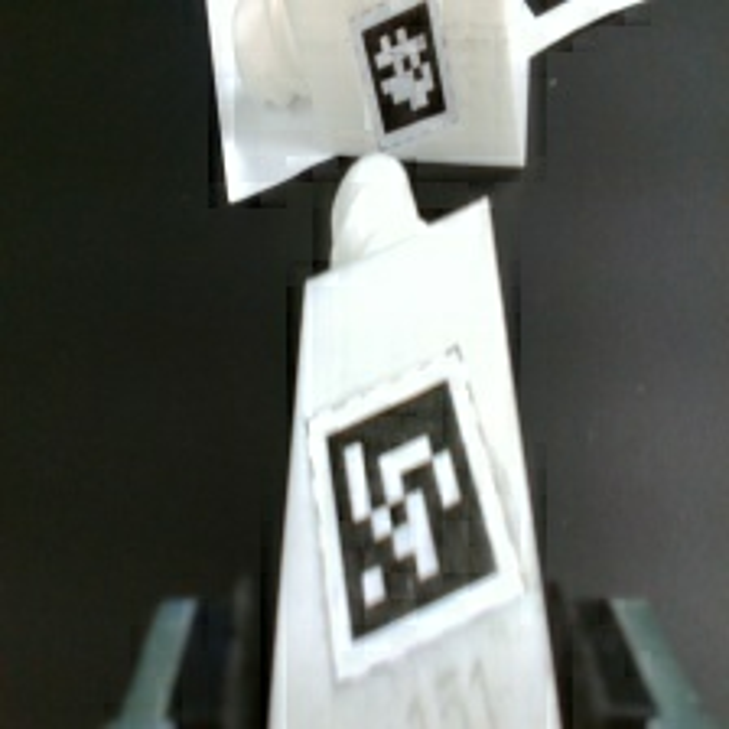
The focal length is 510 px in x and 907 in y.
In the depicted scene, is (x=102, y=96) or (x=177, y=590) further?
(x=102, y=96)

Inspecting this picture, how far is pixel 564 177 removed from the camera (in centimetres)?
15.0

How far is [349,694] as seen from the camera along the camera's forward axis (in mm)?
64

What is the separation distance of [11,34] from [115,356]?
0.536ft

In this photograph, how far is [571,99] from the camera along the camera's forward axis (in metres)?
0.164

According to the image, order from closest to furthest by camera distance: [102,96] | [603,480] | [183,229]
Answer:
1. [603,480]
2. [183,229]
3. [102,96]

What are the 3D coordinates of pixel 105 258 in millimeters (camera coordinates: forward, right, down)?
(163, -84, -18)

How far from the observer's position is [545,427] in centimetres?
11.8

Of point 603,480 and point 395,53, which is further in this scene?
point 395,53

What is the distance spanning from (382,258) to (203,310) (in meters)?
0.073

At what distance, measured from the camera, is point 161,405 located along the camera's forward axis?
136 millimetres

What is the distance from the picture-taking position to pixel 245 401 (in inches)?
5.20

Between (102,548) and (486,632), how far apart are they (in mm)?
95

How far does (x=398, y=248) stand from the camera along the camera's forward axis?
3.74 inches

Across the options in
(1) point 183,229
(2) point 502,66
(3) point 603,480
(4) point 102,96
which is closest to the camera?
(3) point 603,480

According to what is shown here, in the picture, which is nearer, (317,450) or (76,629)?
(317,450)

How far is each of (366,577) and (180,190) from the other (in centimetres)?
13.0

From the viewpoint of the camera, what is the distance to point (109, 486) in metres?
0.127

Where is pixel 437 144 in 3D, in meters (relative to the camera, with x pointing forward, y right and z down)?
(0.158, 0.021, -0.037)

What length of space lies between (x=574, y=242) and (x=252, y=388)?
0.291 ft

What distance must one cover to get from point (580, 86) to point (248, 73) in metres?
0.110

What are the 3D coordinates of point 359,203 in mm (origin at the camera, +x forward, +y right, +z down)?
(114, -2, -19)

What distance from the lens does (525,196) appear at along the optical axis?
0.489ft
